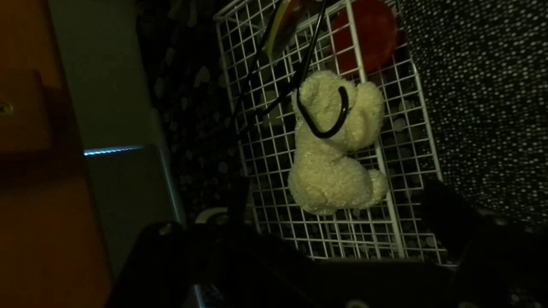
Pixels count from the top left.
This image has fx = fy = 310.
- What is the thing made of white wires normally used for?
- Holding or storing things
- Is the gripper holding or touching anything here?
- It's too dark to make out the gripper clearly, so I can't tell whether it is holding or touching anything.
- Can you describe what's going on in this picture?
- In a dimly lit scene, a white plush toy lies on a white wire grid, with a black curved cord or hook across it and a rounded red object nearby.
- What depth would a depth sensor at the camera report for the spot at (412, 161)?
- 561 mm
- Estimate the camera's range to the white plush toy at (332, 179).
- 342 mm
- What depth would a depth sensor at the camera report for the spot at (521, 71)?
- 423 mm
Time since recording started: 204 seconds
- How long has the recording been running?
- 204 seconds
